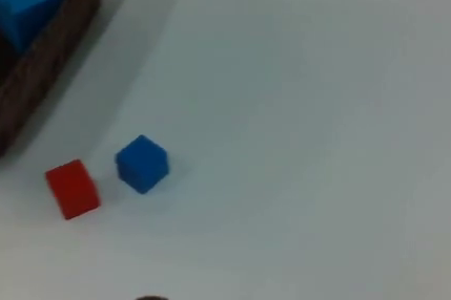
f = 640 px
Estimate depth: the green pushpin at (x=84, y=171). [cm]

Not visible

